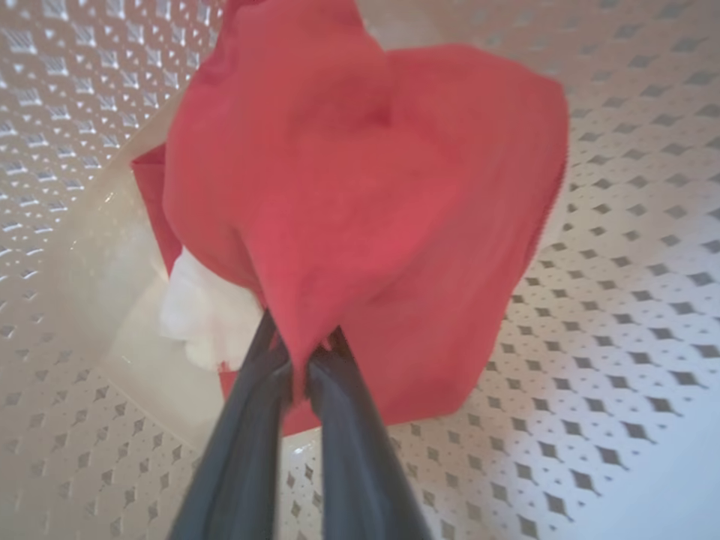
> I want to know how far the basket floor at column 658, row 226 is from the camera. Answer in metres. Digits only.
0.152
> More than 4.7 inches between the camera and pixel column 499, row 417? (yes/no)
Yes
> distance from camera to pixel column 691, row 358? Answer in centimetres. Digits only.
14.4
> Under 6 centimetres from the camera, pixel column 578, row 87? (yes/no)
No
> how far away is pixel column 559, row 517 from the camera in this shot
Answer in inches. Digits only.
5.5
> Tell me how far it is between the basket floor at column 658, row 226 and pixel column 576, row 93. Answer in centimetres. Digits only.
6.0
